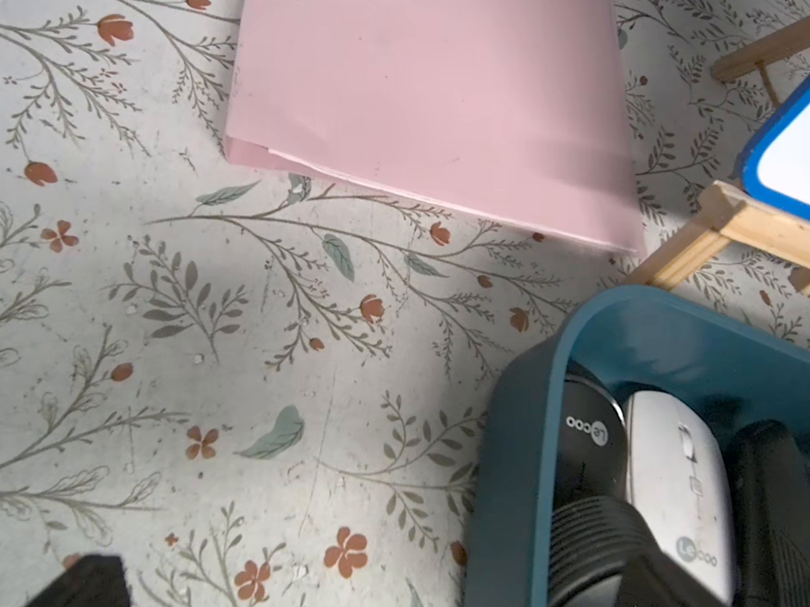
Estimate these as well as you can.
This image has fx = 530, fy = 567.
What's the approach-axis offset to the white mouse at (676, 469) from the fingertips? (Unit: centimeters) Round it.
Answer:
Along where the gripper points, the separation between its tips and the white mouse at (676, 469) is 10 centimeters.
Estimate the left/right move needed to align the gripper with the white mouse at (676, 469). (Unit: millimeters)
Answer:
With respect to the gripper tips, the lateral displacement of the white mouse at (676, 469) is 134 millimeters right.
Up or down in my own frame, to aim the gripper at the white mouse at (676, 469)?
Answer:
To aim directly at the white mouse at (676, 469), the end effector must shift, in its own frame, down.
